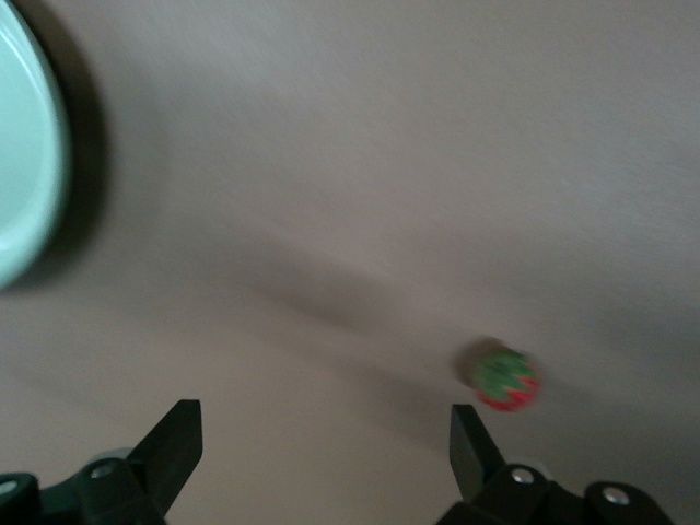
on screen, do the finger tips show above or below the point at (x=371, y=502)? above
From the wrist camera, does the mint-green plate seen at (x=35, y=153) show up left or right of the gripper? left
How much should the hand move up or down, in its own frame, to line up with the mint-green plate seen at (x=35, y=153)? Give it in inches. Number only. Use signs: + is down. -4.7
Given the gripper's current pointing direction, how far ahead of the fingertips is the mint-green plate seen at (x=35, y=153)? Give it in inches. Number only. 3.5
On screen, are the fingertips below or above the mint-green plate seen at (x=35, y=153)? below
